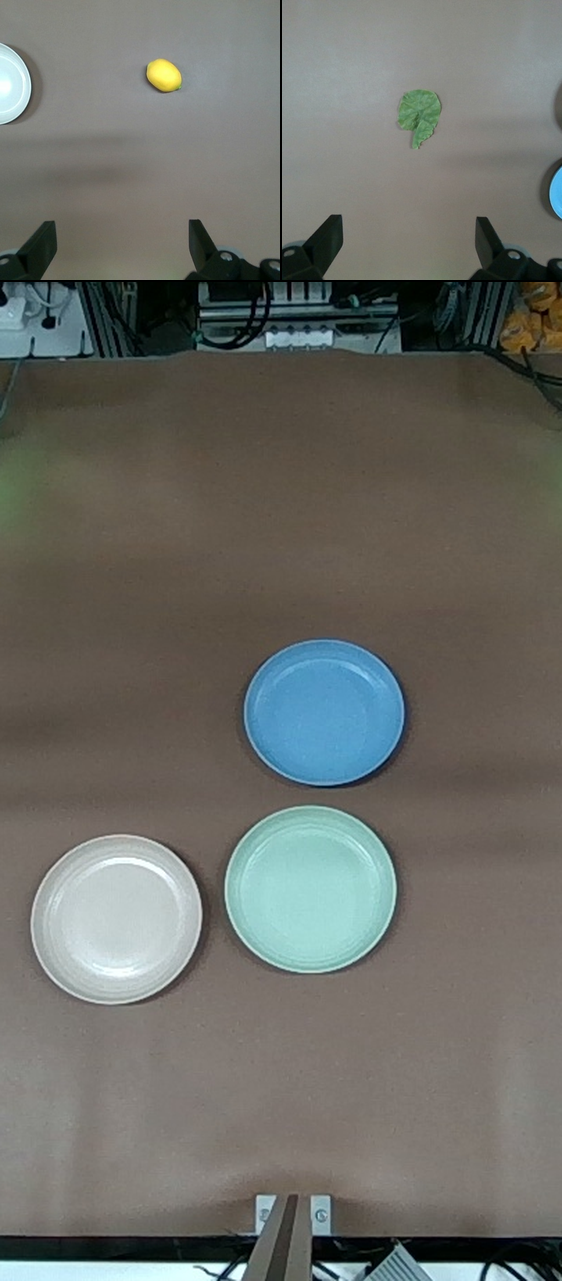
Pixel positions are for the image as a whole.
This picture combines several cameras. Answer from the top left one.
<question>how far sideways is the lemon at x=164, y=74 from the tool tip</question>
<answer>From here, 7.4cm to the right.</answer>
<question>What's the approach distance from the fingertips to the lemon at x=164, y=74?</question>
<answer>36.7cm from the fingertips.</answer>
